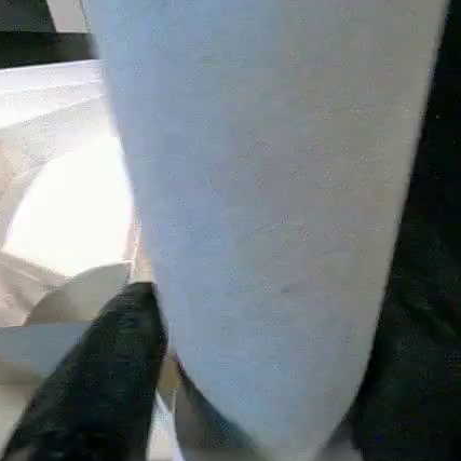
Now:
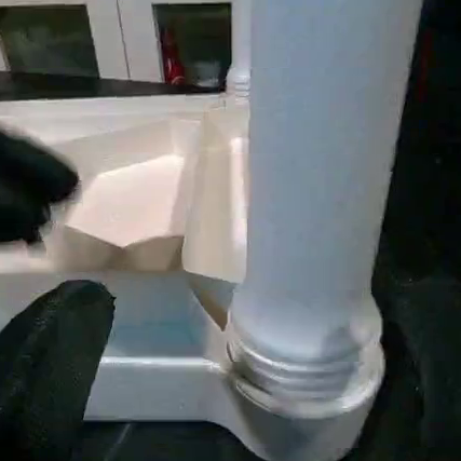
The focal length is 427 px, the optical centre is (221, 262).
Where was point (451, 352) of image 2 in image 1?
on the gripper
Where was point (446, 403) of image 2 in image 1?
on the gripper
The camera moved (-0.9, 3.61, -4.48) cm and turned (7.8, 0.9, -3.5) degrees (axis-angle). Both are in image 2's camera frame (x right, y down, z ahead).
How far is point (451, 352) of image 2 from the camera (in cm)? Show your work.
In image 1: it moves with the camera, so can't triangulate
Depth ≈ 8.4 cm
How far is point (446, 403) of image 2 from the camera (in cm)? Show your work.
In image 1: it moves with the camera, so can't triangulate
Depth ≈ 8.3 cm
